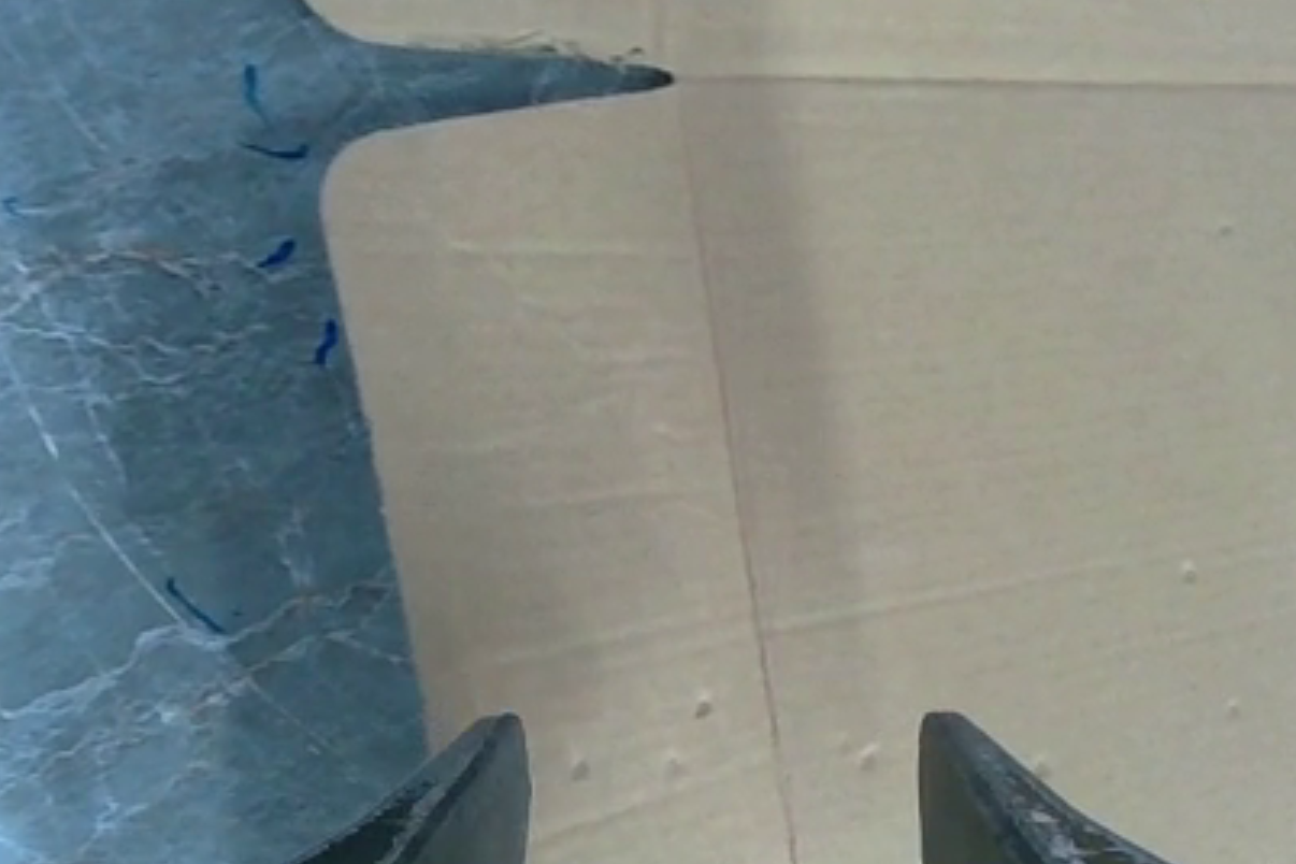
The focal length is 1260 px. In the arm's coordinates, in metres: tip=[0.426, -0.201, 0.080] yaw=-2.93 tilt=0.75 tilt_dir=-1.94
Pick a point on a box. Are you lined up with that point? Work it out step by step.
Box: pixel (1110, 327)
Where the gripper would land if lowered straight down: (604, 659)
Gap right in the picture ≈ 0.098 m
Gap up in the picture ≈ 0.040 m
Picture right, in the arm's axes = (cos(yaw), sin(yaw)) = (cos(-2.93), sin(-2.93)) = (-0.978, -0.210)
Picture up, in the arm's axes = (-sin(yaw), cos(yaw)) = (0.210, -0.978)
Move = gap right × picture right + gap up × picture up = 0.098 × (-0.978, -0.210) + 0.040 × (0.210, -0.978) = (-0.087, -0.060) m
New position = tip + move = (0.426, -0.201) + (-0.087, -0.060) = (0.339, -0.261) m
Distance to move = √((-0.087)² + (-0.060)²) = 0.106 m
Lined up (within 0.02 m)? 0.106 ≥ 0.02, so no
